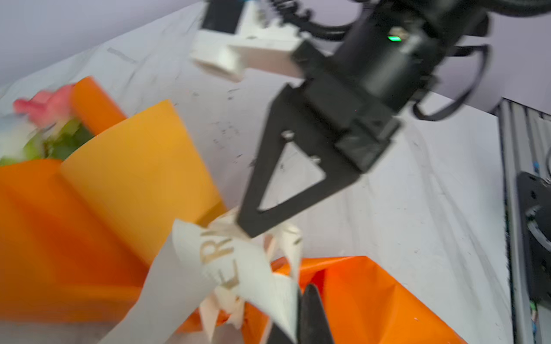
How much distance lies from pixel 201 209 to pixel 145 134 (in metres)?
0.069

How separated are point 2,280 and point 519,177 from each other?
58.9cm

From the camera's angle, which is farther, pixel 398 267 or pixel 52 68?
pixel 52 68

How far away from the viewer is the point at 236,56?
7.42 inches

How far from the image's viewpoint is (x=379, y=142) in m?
0.137

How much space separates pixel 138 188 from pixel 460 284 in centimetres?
33.5

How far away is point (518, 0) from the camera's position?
4.84 inches

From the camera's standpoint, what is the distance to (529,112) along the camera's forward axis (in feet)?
1.759

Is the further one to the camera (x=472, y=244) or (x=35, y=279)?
(x=472, y=244)

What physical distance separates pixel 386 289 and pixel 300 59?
0.202 metres

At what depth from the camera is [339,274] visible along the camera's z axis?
267 millimetres

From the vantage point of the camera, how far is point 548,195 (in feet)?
1.299

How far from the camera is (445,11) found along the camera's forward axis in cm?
14.3

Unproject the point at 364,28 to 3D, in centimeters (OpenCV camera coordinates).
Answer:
(5.2, -7.8, 15.9)

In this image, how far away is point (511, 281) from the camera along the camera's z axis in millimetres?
333

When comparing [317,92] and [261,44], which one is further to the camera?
[261,44]

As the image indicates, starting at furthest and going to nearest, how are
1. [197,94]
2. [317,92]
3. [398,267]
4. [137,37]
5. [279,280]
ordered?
[137,37] > [197,94] > [398,267] > [317,92] > [279,280]

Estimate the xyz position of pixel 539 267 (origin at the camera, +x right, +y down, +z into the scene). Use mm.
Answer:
(311, 104, 330)

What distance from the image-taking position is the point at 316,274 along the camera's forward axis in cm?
26.6

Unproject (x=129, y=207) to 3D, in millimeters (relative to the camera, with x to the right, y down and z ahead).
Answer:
(-109, 23, 239)

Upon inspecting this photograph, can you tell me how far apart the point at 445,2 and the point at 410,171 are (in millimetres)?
305

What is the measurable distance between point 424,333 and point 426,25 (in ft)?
0.703

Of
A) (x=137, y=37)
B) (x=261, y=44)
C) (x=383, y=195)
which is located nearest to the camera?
(x=261, y=44)
